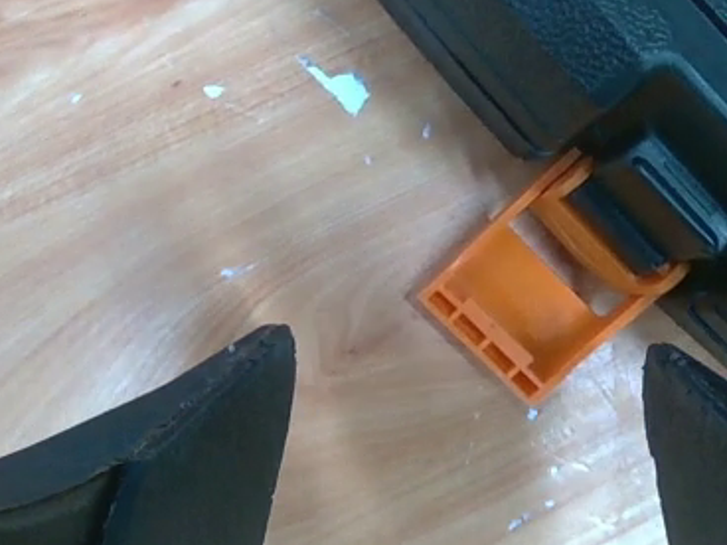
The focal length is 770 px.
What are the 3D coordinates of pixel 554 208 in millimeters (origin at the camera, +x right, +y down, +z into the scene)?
(40, -13, 158)

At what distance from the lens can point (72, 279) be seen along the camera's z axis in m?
0.174

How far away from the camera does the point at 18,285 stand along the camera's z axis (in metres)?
0.174

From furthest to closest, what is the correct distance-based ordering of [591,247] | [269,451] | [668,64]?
[591,247] > [269,451] > [668,64]

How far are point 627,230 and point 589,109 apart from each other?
39 millimetres

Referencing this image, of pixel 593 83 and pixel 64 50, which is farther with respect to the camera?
pixel 64 50

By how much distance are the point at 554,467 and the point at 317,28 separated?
0.375 ft

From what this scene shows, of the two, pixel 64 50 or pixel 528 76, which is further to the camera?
pixel 64 50

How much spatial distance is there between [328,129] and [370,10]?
2.9cm

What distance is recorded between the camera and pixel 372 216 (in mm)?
175

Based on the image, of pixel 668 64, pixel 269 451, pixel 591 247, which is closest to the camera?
pixel 668 64

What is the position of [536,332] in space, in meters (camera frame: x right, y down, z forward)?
(0.040, 0.014, 0.174)

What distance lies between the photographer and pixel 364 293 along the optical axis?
17.6cm

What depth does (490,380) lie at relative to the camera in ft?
0.579

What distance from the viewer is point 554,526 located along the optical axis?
0.178 meters

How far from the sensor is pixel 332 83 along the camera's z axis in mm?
175

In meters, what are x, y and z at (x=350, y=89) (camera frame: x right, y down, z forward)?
(-0.003, -0.041, 0.175)

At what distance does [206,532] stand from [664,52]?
9.4 cm

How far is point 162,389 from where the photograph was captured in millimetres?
114

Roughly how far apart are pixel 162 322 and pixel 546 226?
8.8 cm

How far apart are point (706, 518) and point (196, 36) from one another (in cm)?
14.0

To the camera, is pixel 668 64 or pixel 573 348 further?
pixel 573 348

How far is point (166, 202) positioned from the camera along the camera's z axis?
0.572ft
